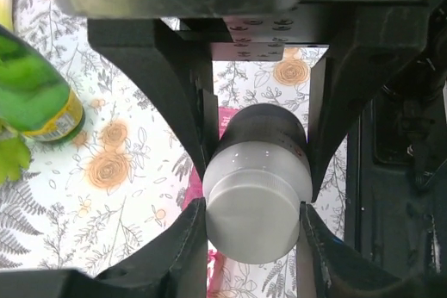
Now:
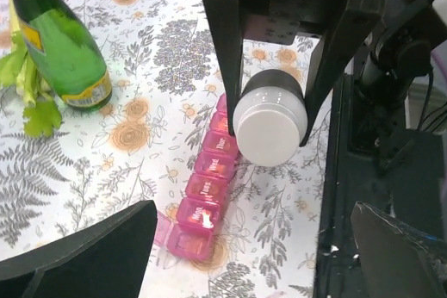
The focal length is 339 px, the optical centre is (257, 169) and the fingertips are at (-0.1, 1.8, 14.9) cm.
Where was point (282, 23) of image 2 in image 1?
[258, 46]
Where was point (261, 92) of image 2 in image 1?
[238, 152]
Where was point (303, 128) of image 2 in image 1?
[305, 195]
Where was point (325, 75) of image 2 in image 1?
[332, 126]
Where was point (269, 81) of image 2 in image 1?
[249, 132]
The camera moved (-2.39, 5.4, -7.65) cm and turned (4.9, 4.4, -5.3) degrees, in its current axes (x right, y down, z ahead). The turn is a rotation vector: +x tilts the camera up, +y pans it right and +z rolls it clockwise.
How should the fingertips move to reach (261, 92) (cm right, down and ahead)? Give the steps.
Same point in image 1: (238, 152)
Lens distortion: small
Corrected for the turn = (238, 152) rotated by (-4.9, -4.4, 5.3) degrees = (212, 178)
Disparity in y = 178 - 92 = 86 px
Pixels from centre = 178 - 169 = 9 px
Depth = (focal length * move down - pixels from centre * move ahead) / disparity = (339 * 5.4 - 9 * (-7.65)) / 86 = (1830.6 - (-68.85)) / 86 = 1899.45 / 86 = 22.1 cm
Right of the camera = (x - centre x) * depth / focal length = (261 - 257) * 22.1 / 339 = 0.3 cm
Down from the camera = (y - centre y) * depth / focal length = (92 - 169) * 22.1 / 339 = -5.0 cm
From the fingertips = (right, down, depth) - fingertips = (0.3, -5.0, 22.1) - (-0.1, 1.8, 14.9) = (0.4, -6.8, 7.2) cm
Between the fingers? no
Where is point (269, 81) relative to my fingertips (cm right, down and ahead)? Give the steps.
Same point in image 1: (249, 132)
Lens distortion: small
Corrected for the turn = (249, 132) rotated by (-4.9, -4.4, 5.3) degrees = (225, 159)
Disparity in y = 159 - 81 = 78 px
Pixels from centre = 159 - 169 = -10 px
Depth = (focal length * move down - pixels from centre * move ahead) / disparity = (339 * 5.4 - (-10) * (-7.65)) / 78 = (1830.6 - 76.5) / 78 = 1754.1 / 78 = 22.5 cm
Right of the camera = (x - centre x) * depth / focal length = (269 - 257) * 22.5 / 339 = 0.8 cm
Down from the camera = (y - centre y) * depth / focal length = (81 - 169) * 22.5 / 339 = -5.8 cm
From the fingertips = (right, down, depth) - fingertips = (0.8, -5.8, 22.5) - (-0.1, 1.8, 14.9) = (0.9, -7.6, 7.6) cm
Between the fingers? no
